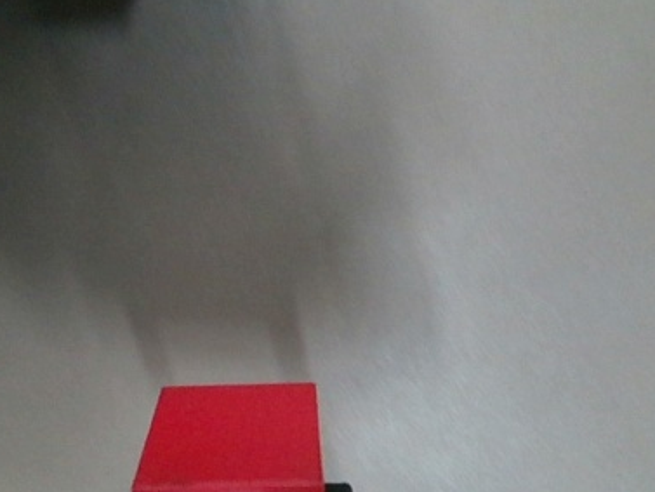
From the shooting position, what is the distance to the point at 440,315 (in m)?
0.21

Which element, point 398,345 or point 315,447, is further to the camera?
point 398,345

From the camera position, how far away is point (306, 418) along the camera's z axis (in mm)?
144

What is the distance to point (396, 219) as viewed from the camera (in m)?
0.21

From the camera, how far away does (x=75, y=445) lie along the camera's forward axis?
21.3 centimetres

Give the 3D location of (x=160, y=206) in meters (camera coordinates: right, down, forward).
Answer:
(-0.051, -0.012, 0.205)

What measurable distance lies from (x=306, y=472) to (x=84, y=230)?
0.383 feet

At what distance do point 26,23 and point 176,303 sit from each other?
0.10 m

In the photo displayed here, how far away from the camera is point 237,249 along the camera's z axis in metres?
0.21

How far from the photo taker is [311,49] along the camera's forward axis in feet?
0.66

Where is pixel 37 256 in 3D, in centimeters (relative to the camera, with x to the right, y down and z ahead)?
(-9.1, 0.3, 20.6)

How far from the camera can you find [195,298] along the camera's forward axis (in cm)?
20.8

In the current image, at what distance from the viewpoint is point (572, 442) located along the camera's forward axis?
216 millimetres

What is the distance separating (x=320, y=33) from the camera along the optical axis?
7.86 inches

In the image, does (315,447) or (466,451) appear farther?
(466,451)

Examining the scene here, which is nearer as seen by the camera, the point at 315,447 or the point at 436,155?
the point at 315,447

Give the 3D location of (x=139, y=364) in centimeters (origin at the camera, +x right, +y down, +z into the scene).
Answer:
(-6.0, 3.8, 21.0)

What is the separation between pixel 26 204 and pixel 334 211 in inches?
3.76

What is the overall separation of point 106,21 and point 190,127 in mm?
39

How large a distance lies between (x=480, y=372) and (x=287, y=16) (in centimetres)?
12.3

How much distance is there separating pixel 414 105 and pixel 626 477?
136 mm
